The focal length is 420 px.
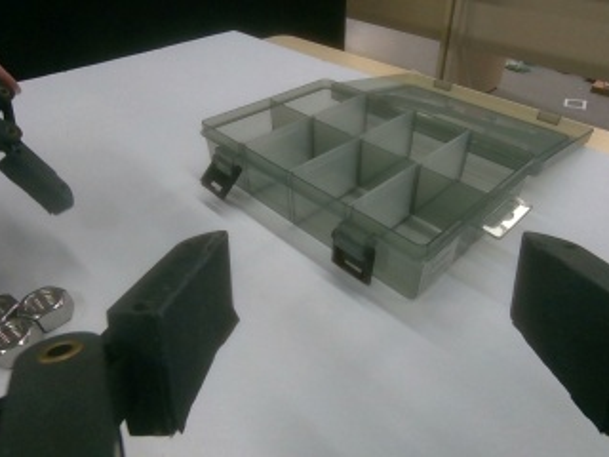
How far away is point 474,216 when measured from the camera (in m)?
0.22

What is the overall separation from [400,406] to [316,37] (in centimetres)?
138.6

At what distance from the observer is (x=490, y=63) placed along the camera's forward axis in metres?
1.98

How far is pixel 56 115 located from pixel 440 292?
395 mm

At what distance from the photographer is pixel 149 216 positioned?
0.958ft

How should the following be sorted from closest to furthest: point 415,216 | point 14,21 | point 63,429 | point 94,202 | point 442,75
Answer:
point 63,429 < point 415,216 < point 94,202 < point 14,21 < point 442,75

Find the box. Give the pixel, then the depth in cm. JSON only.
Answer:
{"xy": [410, 261], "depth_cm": 20.3}

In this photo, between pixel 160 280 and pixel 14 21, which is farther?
pixel 14 21

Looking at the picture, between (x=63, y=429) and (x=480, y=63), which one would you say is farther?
(x=480, y=63)

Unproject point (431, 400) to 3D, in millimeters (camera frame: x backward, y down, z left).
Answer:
(-180, 77, -56)

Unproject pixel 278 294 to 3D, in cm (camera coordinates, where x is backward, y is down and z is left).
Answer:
(-23.3, 3.7, 1.4)

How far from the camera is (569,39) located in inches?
53.89

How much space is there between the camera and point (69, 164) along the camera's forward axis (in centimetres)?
34.7

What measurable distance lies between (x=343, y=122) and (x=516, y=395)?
236 mm

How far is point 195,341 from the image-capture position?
0.08 meters

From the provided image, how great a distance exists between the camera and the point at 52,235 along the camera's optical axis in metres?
0.28

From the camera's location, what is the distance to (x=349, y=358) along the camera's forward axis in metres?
0.20

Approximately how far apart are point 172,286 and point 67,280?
211mm

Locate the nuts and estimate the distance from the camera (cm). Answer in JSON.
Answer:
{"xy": [23, 311], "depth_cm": 21.6}
